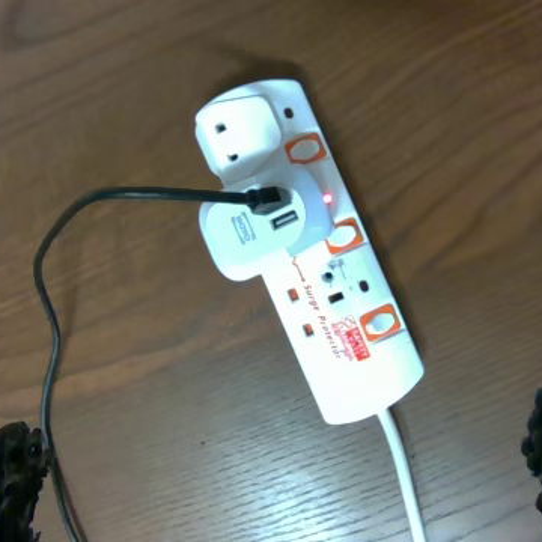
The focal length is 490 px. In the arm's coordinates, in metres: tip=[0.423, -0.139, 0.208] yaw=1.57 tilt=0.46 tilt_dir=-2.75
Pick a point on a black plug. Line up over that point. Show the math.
Black plug: pixel (267, 200)
Where the gripper would land: (328, 325)
Error right in the image ≈ -0.028 m
Error up in the image ≈ 0.068 m
Image right, in the arm's axes = (cos(yaw), sin(yaw)) = (cos(1.57), sin(1.57)) = (0.001, 1.000)
Image up, in the arm's axes = (-sin(yaw), cos(yaw)) = (-1.000, 0.001)
Move = error right × image right + error up × image up = -0.028 × (0.001, 1.000) + 0.068 × (-1.000, 0.001) = (-0.068, -0.028) m
Target = tip + move = (0.423, -0.139) + (-0.068, -0.028) = (0.355, -0.167) m
Length of the move = √((-0.068)² + (-0.028)²) = 0.074 m
Lined up before moving (within 0.02 m)? 0.074 ≥ 0.02, so no
